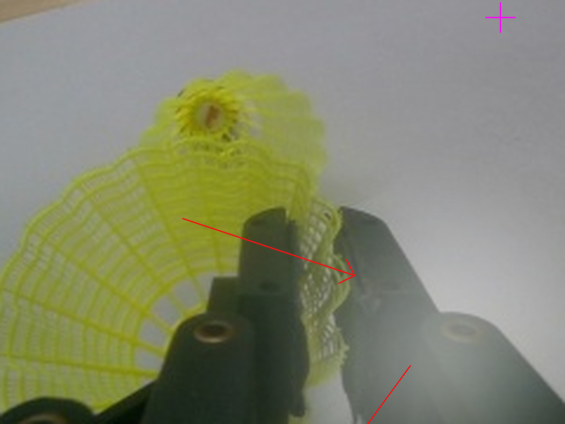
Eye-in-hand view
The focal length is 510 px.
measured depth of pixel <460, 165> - 215mm
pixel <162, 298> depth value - 173mm
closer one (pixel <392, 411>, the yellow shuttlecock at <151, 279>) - Pixel <392, 411>
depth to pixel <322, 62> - 270mm
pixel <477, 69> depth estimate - 260mm
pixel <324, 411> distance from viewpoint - 149mm
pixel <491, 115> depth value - 235mm
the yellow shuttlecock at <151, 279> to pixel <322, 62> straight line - 155mm
